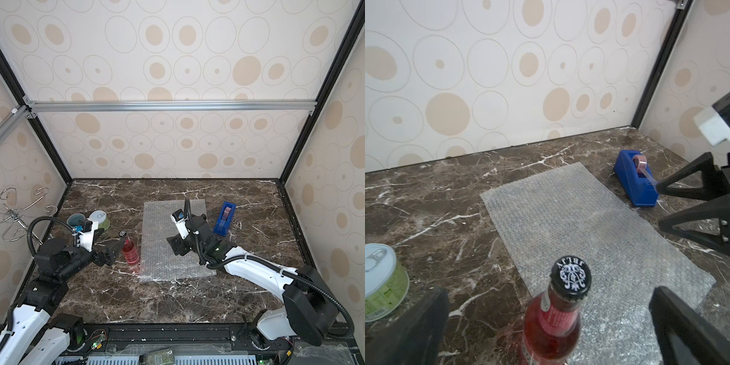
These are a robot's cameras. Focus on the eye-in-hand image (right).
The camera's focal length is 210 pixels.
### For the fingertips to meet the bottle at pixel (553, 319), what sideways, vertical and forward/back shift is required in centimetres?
right: 0.3 centimetres, down: 6.6 centimetres, forward: 3.1 centimetres

